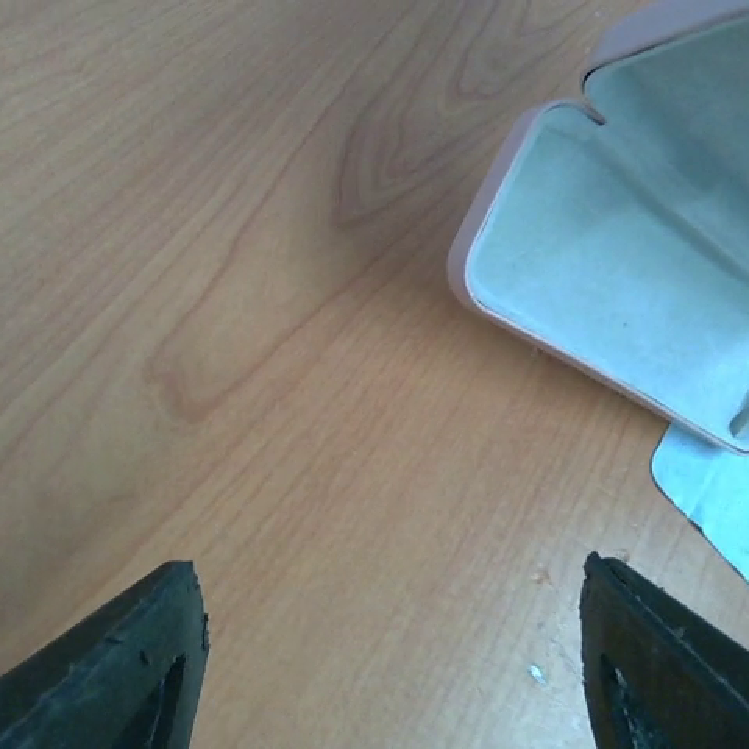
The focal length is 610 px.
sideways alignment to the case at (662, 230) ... Right by 9.8 centimetres.
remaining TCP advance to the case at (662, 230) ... 15.0 centimetres.
